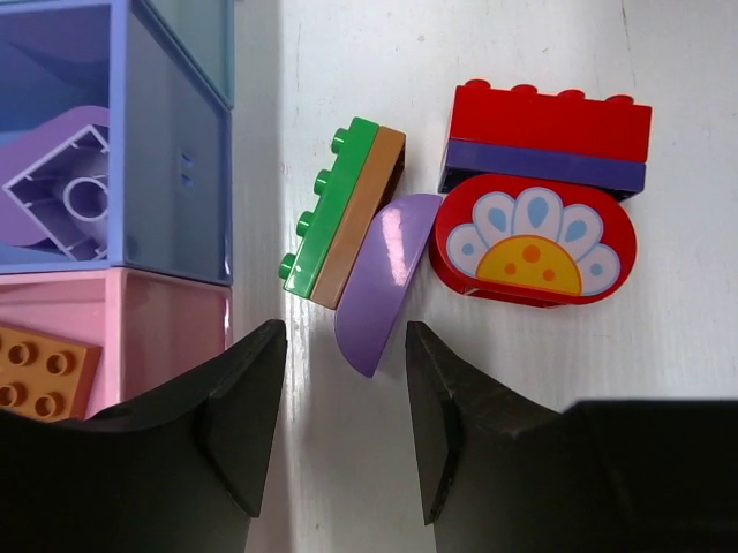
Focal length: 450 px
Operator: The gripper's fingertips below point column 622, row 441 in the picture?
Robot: no
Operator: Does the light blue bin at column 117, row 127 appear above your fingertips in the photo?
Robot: yes
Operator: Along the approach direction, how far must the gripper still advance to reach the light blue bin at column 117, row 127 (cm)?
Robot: ~1.7 cm
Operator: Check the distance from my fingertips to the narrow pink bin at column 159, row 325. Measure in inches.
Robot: ~2.2 in
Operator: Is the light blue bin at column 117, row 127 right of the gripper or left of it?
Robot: left
